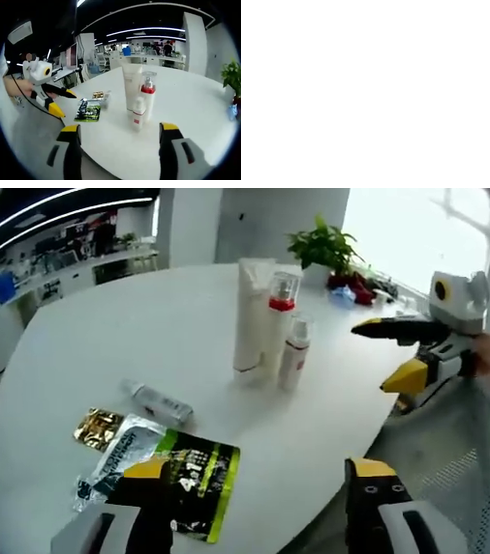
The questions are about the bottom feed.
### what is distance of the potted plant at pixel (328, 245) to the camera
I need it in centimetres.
about 80.4 centimetres

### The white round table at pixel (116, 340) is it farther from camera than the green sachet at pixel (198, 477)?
yes

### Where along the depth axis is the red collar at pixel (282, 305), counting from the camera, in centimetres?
about 26.7 centimetres

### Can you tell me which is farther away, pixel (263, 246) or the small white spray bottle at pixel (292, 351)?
pixel (263, 246)

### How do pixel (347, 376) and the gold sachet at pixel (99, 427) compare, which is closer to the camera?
the gold sachet at pixel (99, 427)

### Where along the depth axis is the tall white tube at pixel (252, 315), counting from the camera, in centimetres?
about 24.6 centimetres

